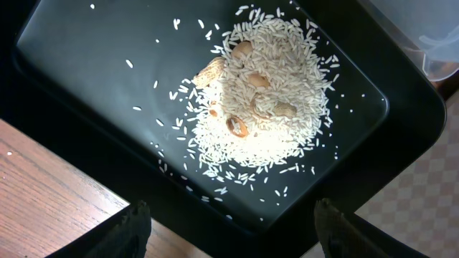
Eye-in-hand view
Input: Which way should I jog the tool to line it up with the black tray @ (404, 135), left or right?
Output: right
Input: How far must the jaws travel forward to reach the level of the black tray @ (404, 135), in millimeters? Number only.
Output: 79
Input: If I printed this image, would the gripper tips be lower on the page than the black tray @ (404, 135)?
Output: yes
